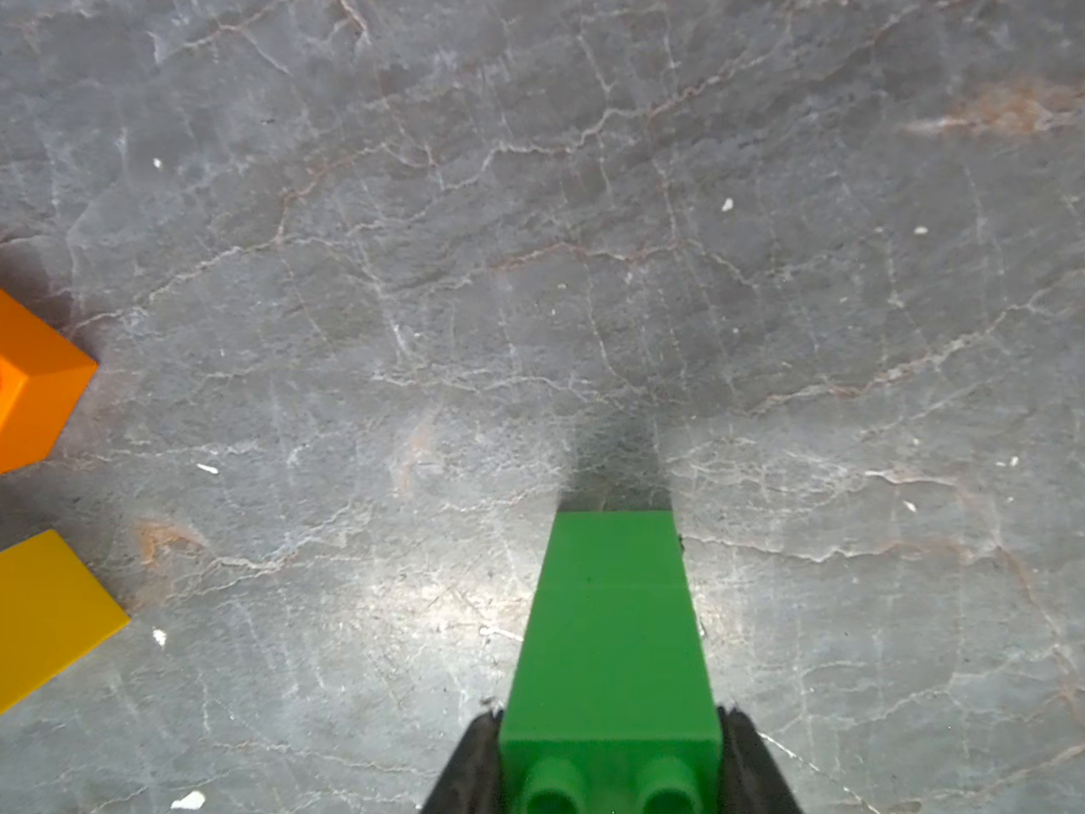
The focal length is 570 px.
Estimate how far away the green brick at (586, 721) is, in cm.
8.3
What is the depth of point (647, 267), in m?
0.140
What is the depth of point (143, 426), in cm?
15.1
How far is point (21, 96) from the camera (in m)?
0.134
